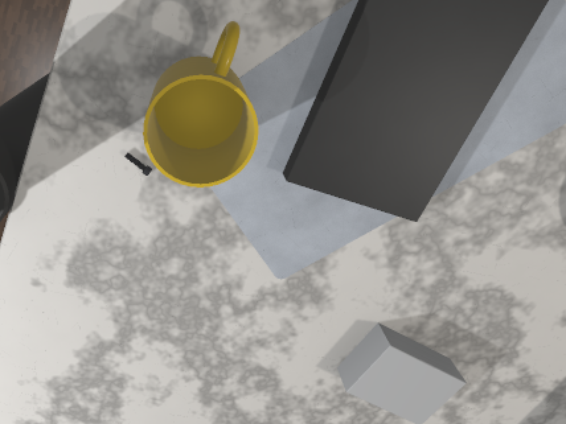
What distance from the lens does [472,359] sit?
2.106 ft

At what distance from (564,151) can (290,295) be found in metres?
0.296

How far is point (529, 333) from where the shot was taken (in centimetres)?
63.6

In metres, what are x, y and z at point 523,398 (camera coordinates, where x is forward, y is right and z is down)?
(0.681, 0.287, 0.231)

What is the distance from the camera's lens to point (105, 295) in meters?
0.524

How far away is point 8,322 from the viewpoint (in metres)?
0.518

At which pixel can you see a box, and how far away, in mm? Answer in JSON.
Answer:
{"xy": [417, 65], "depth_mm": 453}

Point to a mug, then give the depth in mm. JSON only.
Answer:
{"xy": [201, 118], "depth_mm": 457}

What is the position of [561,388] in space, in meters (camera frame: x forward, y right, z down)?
(0.683, 0.329, 0.217)

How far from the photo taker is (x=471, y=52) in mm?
457

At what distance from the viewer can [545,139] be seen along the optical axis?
1.743 ft

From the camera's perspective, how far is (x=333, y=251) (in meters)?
0.547

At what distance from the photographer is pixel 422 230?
1.815 feet

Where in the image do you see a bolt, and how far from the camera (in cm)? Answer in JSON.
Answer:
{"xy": [139, 164], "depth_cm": 46.2}

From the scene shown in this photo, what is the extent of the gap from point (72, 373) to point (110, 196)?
0.793ft
